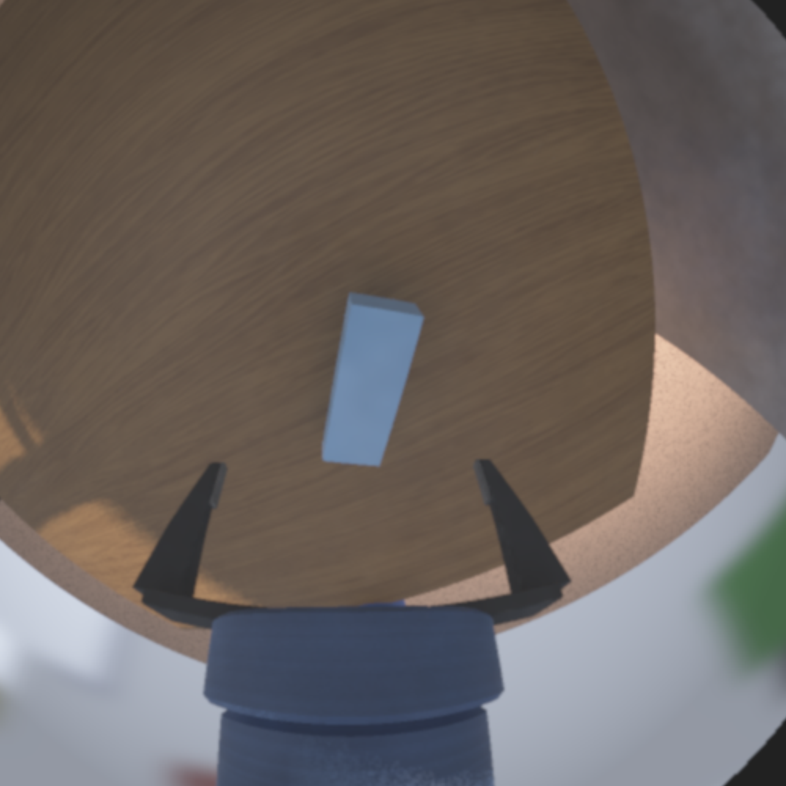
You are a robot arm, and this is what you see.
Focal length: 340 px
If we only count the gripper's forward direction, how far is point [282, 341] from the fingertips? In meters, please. ~0.082 meters
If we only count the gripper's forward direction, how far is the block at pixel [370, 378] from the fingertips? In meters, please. ~0.061 meters
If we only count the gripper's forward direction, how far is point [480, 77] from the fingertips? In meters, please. ~0.104 meters
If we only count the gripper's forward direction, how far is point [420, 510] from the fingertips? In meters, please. ~0.066 meters
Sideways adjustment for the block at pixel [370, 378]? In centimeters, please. 1.1 centimeters to the right
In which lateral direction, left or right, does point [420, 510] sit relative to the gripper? right
